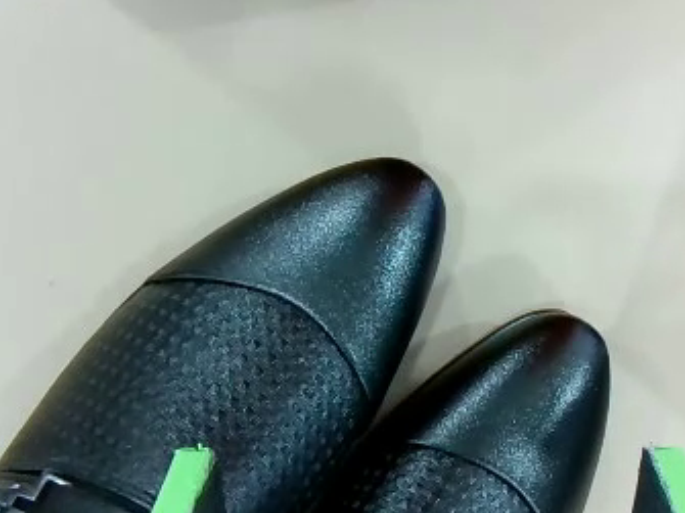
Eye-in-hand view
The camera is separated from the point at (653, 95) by 28 cm.
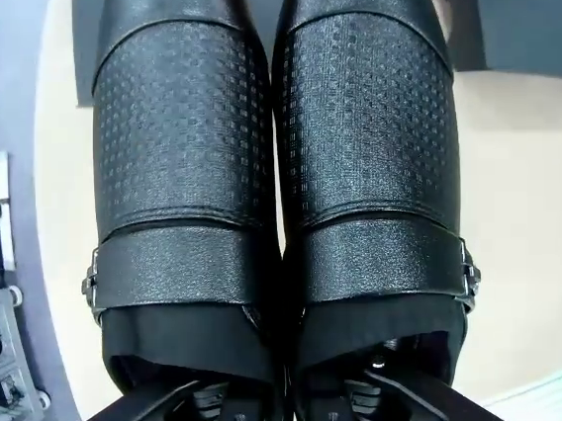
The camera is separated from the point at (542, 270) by 35 cm.
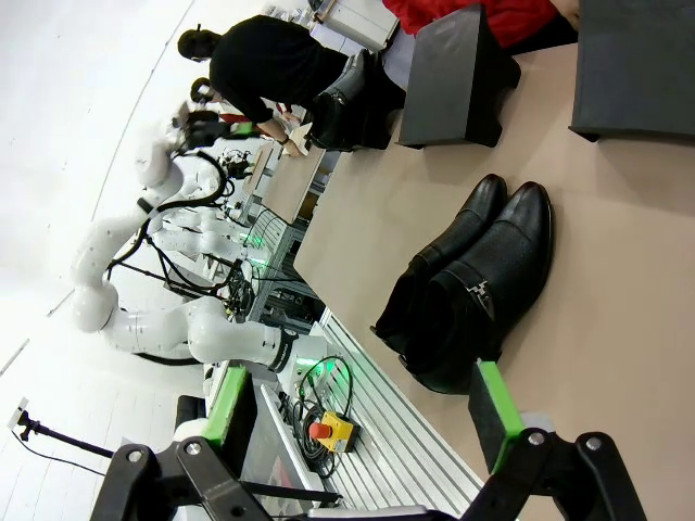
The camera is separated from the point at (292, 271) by 210 cm.
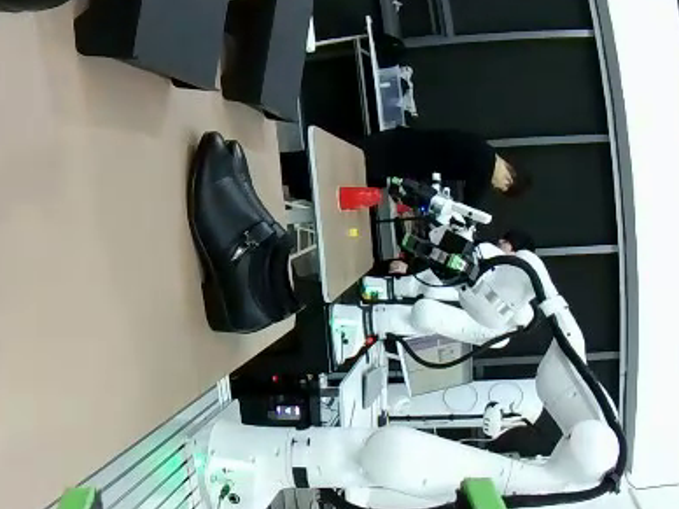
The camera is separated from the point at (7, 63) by 45 cm.
